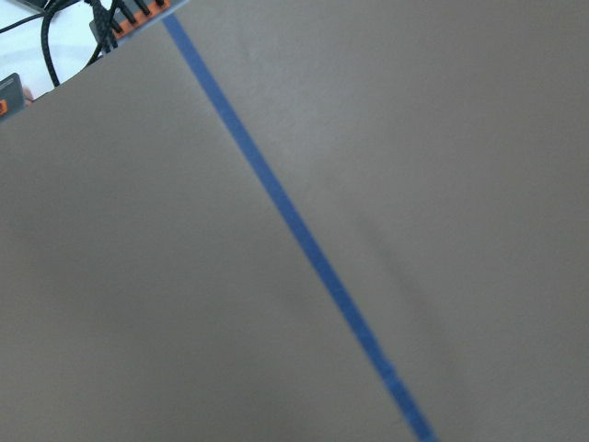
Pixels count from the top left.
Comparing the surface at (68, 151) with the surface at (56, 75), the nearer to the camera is the surface at (68, 151).
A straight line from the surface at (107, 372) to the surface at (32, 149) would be 160 millimeters long.
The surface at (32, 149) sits 294 millimeters from the camera.
